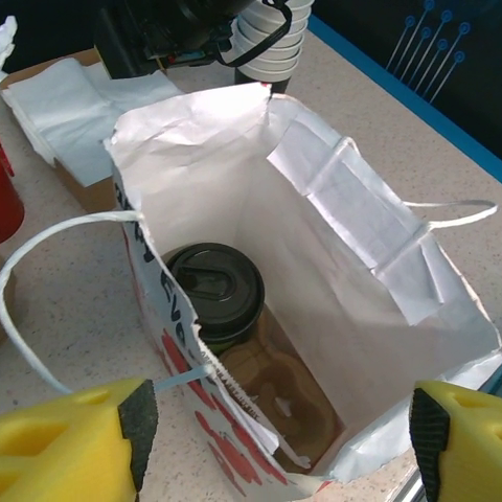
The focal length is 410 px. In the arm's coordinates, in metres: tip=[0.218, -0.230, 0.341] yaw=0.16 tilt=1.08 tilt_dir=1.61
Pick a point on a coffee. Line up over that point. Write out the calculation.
Coffee: at (214, 288)
Going straight down, the gripper lands at: (199, 489)
Gap right in the picture ≈ -0.010 m (measured in the arm's xy plane; from this camera angle, the point appears right of the landing spot)
Gap up in the picture ≈ 0.135 m
Picture right, in the arm's axes = (cos(yaw), sin(yaw)) = (cos(0.16), sin(0.16)) = (0.987, 0.159)
Picture up, in the arm's axes = (-sin(yaw), cos(yaw)) = (-0.159, 0.987)
Move = gap right × picture right + gap up × picture up = -0.010 × (0.987, 0.159) + 0.135 × (-0.159, 0.987) = (-0.031, 0.132) m
Goal = tip + move = (0.218, -0.230) + (-0.031, 0.132) = (0.187, -0.098) m
Distance to move = √((-0.031)² + 0.132²) = 0.136 m
Lined up before moving (within 0.02 m)? 0.136 ≥ 0.02, so no
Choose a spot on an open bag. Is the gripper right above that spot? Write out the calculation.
Open bag: at (359, 272)
Going straight down, the gripper lands at: (199, 489)
Gap right in the picture ≈ 0.080 m
Gap up in the picture ≈ 0.116 m
Picture right, in the arm's axes = (cos(yaw), sin(yaw)) = (cos(0.16), sin(0.16)) = (0.987, 0.159)
Picture up, in the arm's axes = (-sin(yaw), cos(yaw)) = (-0.159, 0.987)
Move = gap right × picture right + gap up × picture up = 0.080 × (0.987, 0.159) + 0.116 × (-0.159, 0.987) = (0.061, 0.127) m
Goal = tip + move = (0.218, -0.230) + (0.061, 0.127) = (0.279, -0.103) m
Distance to move = √(0.061² + 0.127²) = 0.141 m
Lined up (within 0.02 m)? 0.141 ≥ 0.02, so no
